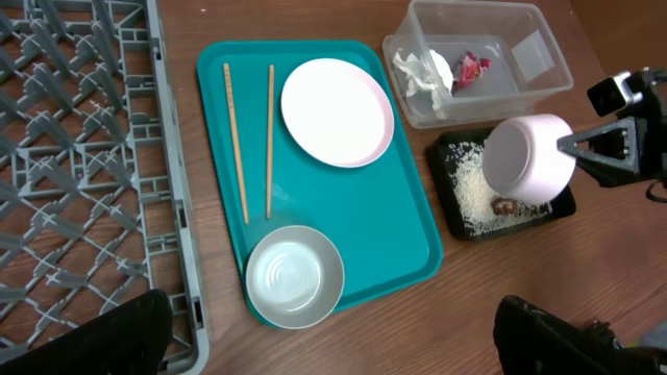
The small white dish at (335, 100) has a width of 186 millimeters.
The range from the camera to the dish rack is 357 millimeters.
The distance from the dish rack at (98, 246) to the small white dish at (335, 100) is 374 millimeters.
Seen from the camera, the small white dish at (335, 100) lies at a depth of 544 millimeters.
